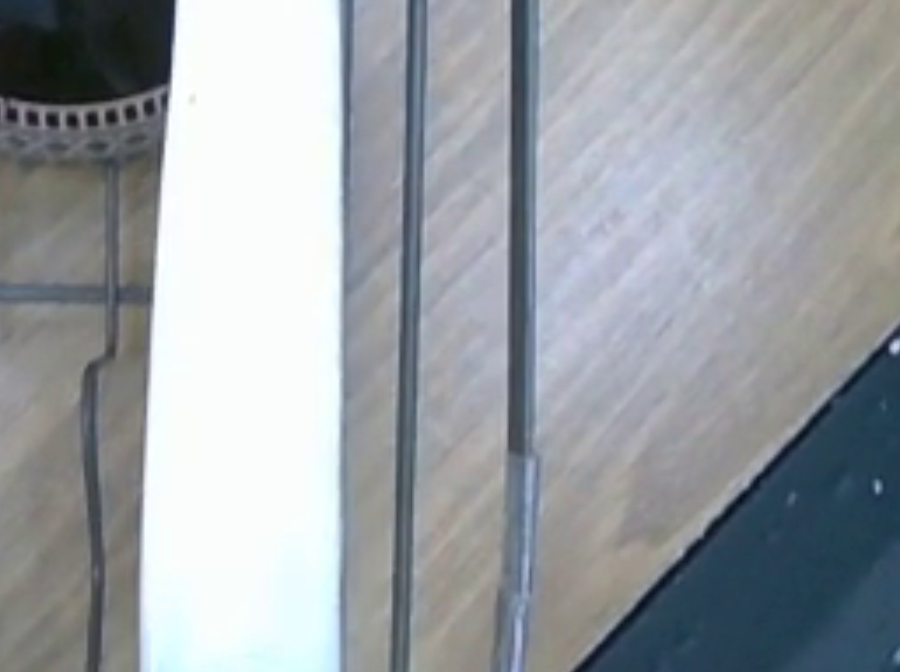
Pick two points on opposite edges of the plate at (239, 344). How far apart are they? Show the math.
True span ~ 1.6 cm
Opposite edges: (141, 574), (341, 574)
Span in the image = 341 - 141 = 200 px
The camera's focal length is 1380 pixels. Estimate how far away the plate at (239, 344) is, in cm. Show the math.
Depth = focal length * true span / span in the image = 1380 * 1.6 / 200 = 11.0 cm
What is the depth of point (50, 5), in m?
0.24
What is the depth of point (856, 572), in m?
0.37
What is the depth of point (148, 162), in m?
0.32
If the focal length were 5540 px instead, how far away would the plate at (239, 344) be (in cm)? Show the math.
Depth = focal length * true span / span in the image = 5540 * 1.6 / 200 = 44.3 cm
